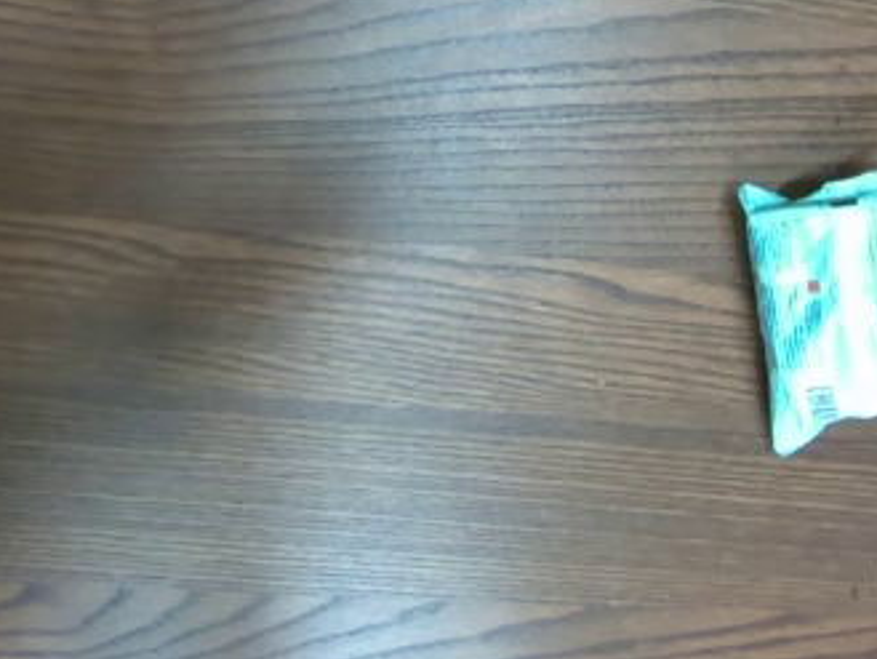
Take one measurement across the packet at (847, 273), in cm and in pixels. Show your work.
Actual span ≈ 10.6 cm
Edge pixels: (836, 183), (866, 416)
Apparent span = √((866 − 836)² + (416 − 183)²) = 235 px
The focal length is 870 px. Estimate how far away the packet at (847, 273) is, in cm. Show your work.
Depth = focal length × actual span ÷ apparent span = 870 × 10.6 ÷ 235 = 39.2 cm
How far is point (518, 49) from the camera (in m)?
0.371
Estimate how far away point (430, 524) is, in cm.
39.3
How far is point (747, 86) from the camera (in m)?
0.387
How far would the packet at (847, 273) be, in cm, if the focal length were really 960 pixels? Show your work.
Depth = focal length × actual span ÷ apparent span = 960 × 10.6 ÷ 235 = 43.3 cm
